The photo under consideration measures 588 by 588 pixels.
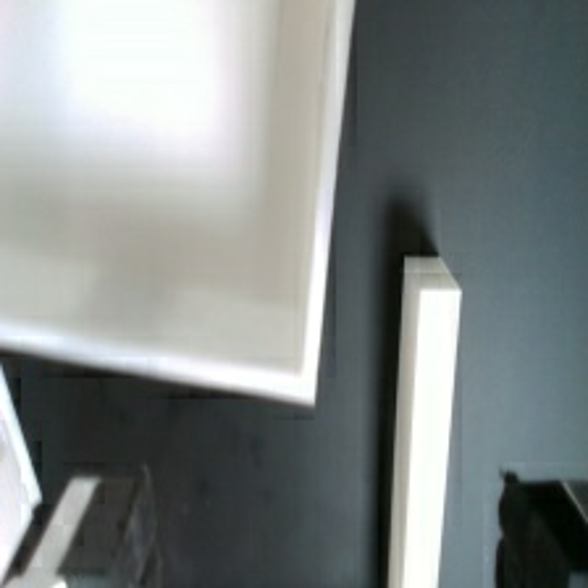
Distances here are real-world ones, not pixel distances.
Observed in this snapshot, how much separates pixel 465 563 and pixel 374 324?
119mm

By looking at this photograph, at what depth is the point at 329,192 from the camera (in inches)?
4.02

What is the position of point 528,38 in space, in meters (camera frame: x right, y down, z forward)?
(0.120, -0.074, 0.216)

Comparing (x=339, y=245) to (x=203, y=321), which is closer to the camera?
(x=203, y=321)

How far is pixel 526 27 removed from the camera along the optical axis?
215 mm

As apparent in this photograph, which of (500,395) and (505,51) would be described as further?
(500,395)

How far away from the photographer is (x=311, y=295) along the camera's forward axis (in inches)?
4.15

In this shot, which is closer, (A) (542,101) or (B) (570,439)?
(A) (542,101)

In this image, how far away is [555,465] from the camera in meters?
0.267

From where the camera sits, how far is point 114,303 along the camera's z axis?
12.8cm

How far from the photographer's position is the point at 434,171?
229mm

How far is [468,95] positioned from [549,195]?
5.9 cm

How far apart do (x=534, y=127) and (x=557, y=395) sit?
0.320ft

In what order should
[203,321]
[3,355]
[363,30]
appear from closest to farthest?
[203,321] → [363,30] → [3,355]

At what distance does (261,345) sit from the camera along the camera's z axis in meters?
0.122

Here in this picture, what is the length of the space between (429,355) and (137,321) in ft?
0.492

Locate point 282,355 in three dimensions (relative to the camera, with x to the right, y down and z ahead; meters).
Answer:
(-0.005, 0.011, 0.119)

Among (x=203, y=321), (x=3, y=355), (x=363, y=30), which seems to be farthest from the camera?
(x=3, y=355)

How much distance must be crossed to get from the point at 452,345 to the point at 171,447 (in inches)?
6.62

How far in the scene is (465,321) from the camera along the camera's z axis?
246 mm

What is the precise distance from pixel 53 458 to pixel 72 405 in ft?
0.083

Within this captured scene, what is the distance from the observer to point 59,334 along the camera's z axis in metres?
0.114

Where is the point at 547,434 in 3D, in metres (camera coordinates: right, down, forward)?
(0.157, 0.051, 0.262)
